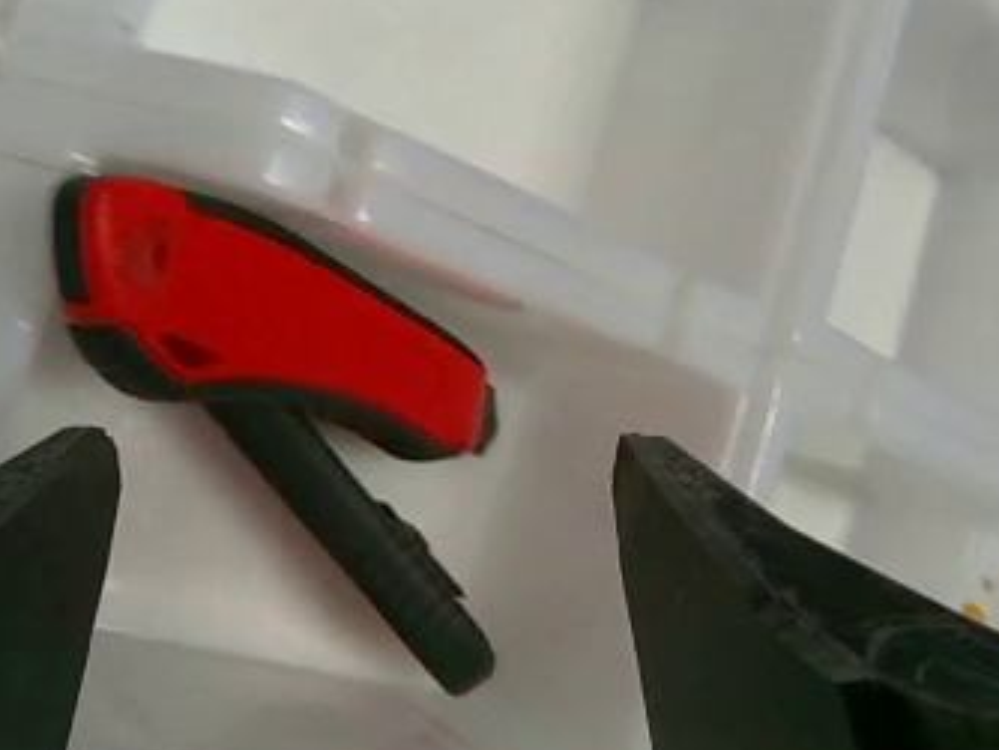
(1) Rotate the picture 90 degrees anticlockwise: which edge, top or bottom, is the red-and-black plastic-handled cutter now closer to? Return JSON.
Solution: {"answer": "bottom"}
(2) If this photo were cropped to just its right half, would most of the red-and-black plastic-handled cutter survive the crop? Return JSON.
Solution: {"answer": "no"}
